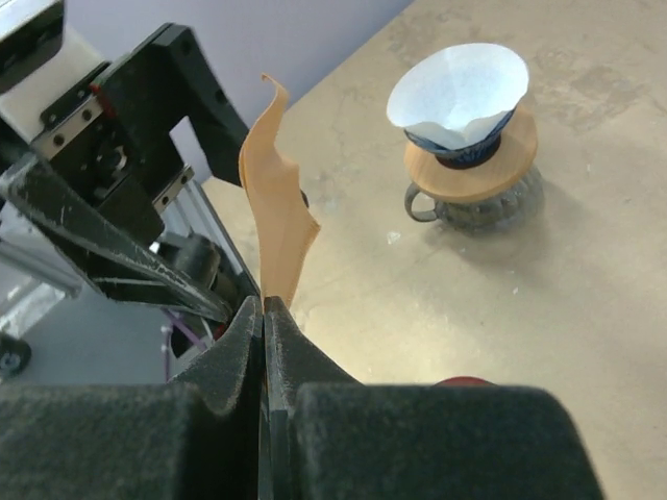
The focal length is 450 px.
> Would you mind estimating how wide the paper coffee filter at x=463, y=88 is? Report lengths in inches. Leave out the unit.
4.0
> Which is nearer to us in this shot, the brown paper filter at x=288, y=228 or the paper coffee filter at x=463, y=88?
brown paper filter
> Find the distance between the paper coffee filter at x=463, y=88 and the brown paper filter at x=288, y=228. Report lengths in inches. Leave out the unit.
11.9
